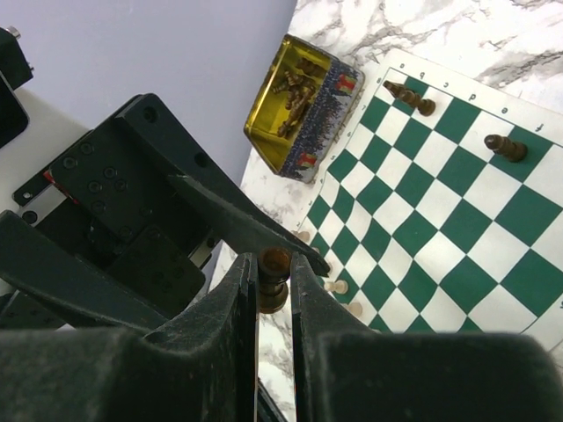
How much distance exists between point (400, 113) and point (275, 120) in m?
0.265

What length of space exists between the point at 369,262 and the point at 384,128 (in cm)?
15.6

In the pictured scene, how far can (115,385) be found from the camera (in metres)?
0.034

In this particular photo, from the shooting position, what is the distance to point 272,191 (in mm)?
636

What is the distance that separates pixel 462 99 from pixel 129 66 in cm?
53.5

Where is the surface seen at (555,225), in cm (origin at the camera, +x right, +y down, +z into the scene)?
(20.3, 1.1, 27.5)

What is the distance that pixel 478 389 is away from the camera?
0.030 metres

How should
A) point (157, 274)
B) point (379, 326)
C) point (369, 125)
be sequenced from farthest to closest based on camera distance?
point (369, 125) → point (379, 326) → point (157, 274)

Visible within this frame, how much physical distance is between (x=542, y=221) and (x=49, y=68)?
2.239 ft

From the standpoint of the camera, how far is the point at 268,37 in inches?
29.24

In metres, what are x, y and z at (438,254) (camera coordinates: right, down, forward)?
(0.146, 0.041, 0.351)

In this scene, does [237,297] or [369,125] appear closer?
[237,297]

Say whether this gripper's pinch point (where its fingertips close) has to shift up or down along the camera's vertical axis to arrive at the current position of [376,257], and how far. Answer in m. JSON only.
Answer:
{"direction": "down", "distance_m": 0.031}

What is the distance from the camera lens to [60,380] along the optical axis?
0.105ft

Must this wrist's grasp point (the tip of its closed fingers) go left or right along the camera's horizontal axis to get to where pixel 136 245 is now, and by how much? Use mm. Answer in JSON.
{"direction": "left", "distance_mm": 70}

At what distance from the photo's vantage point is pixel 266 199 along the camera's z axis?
650 millimetres

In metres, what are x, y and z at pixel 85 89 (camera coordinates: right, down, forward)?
(-0.320, -0.199, 0.629)

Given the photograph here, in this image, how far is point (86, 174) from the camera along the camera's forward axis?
0.176 m

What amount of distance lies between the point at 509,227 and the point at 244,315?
28.6cm

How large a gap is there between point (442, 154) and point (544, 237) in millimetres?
125

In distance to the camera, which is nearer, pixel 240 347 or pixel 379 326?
pixel 240 347

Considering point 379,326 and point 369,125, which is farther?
point 369,125

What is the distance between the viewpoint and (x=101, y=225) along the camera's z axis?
18.5 centimetres

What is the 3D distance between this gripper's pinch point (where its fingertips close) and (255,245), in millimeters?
45

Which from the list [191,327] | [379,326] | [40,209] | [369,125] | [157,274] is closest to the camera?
[191,327]

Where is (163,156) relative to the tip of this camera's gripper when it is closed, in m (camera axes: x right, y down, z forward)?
(-0.054, -0.046, 0.032)

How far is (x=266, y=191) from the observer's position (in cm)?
65.2
